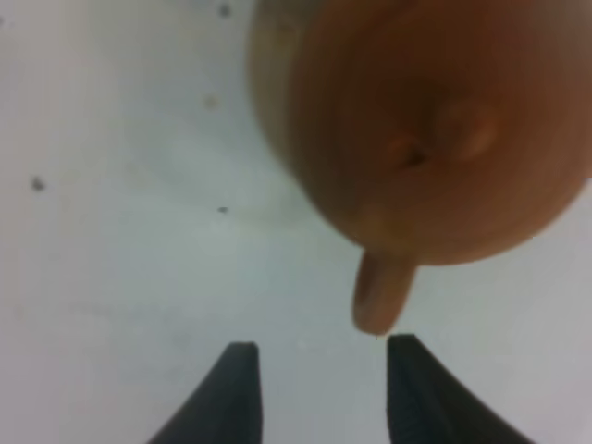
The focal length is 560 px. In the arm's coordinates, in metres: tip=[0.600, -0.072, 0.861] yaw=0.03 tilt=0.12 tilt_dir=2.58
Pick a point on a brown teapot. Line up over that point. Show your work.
Brown teapot: pixel (440, 113)
Spot straight below the gripper: (323, 213)
Gap right in the picture ≈ 0.028 m
Gap up in the picture ≈ 0.048 m
Picture right, in the arm's axes = (cos(yaw), sin(yaw)) = (cos(0.03), sin(0.03)) = (1.000, 0.030)
Picture up, in the arm's axes = (-sin(yaw), cos(yaw)) = (-0.030, 1.000)
Move = gap right × picture right + gap up × picture up = 0.028 × (1.000, 0.030) + 0.048 × (-0.030, 1.000) = (0.027, 0.049) m
Goal = tip + move = (0.600, -0.072) + (0.027, 0.049) = (0.627, -0.023) m
Length of the move = √(0.027² + 0.049²) = 0.056 m
Lined up before moving (within 0.02 m)? 0.056 ≥ 0.02, so no
